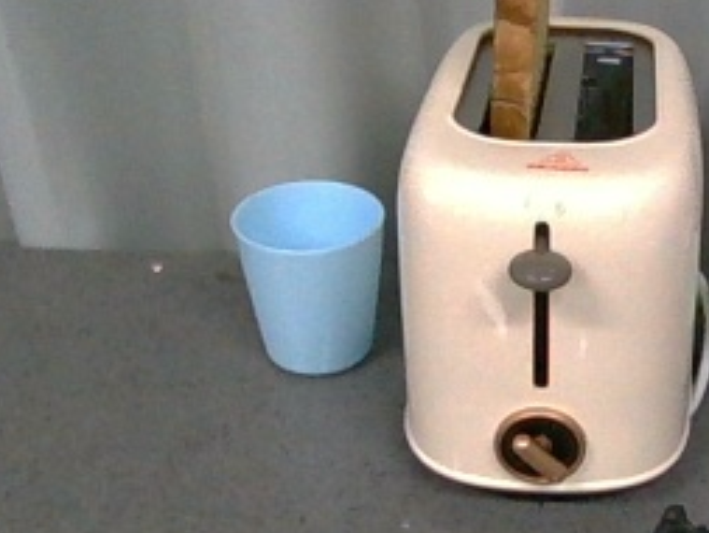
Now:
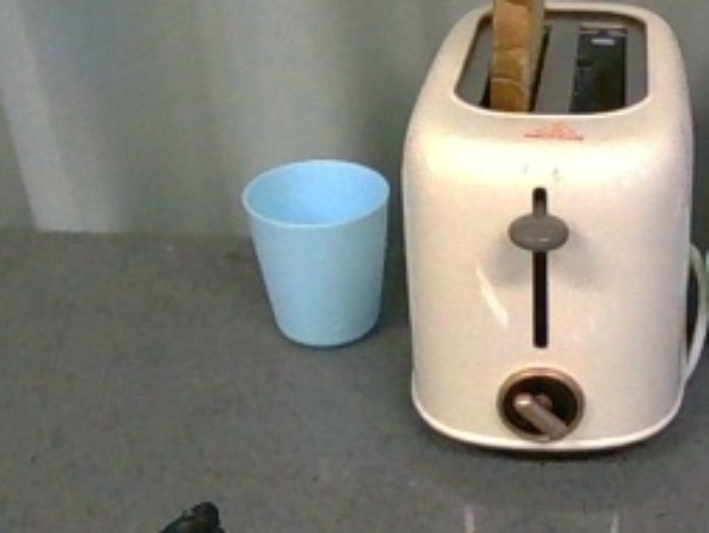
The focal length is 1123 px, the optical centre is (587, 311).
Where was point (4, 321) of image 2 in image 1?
out of view
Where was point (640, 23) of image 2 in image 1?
[648, 44]
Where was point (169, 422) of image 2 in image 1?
[151, 455]
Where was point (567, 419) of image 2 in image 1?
[567, 461]
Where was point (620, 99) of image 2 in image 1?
[627, 122]
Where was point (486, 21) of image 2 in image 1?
[487, 39]
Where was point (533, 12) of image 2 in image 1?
[537, 33]
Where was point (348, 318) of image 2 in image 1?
[340, 346]
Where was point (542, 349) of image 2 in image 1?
[542, 389]
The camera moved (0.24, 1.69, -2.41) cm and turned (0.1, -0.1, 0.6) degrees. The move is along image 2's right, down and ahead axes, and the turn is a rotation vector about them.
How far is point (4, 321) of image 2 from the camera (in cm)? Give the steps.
Same point in image 1: out of view, so can't triangulate
Depth by eye ~ 64.0 cm
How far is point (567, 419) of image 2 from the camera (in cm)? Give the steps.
Same point in image 1: (567, 461)
Lens distortion: small
With the camera's turn undone = (567, 461) rotated by (-0.1, 0.1, -0.6) degrees = (571, 463)
Disparity in y = 463 - 419 = 44 px
Pixels from centre = 463 - 311 = 152 px
Depth = (focal length * move down - pixels from centre * move ahead) / disparity = (1123 * 1.69 - 152 * (-2.41)) / 44 = (1897.87 - (-366.32)) / 44 = 2264.19 / 44 = 51.5 cm
